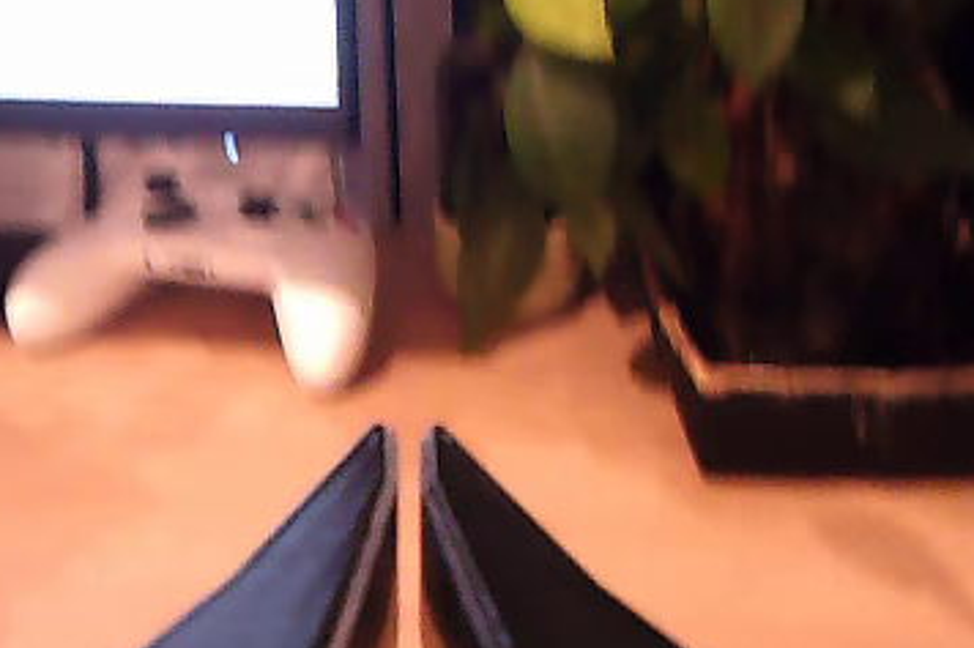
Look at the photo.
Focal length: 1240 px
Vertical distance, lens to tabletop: 0.259 m
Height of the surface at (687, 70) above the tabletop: 0.126 m
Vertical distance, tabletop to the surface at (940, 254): 0.038 m
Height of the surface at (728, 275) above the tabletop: 0.040 m
